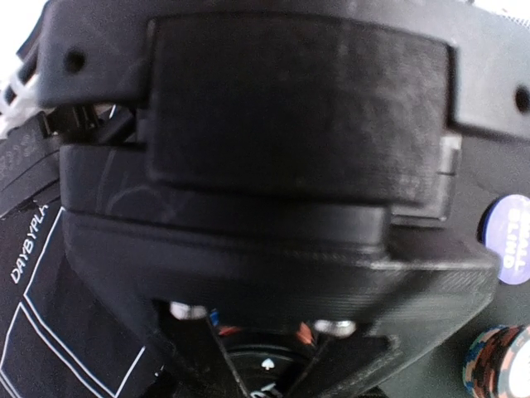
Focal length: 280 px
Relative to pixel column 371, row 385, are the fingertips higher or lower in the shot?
Higher
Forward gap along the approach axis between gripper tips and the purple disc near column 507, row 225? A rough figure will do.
3 cm
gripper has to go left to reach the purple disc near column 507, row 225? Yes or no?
No
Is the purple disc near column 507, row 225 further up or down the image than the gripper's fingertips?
Up
